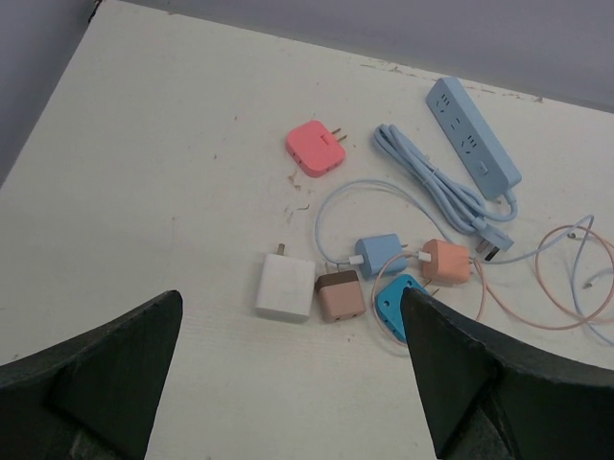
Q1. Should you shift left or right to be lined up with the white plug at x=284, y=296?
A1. left

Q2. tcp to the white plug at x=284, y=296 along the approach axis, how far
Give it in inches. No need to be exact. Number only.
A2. 4

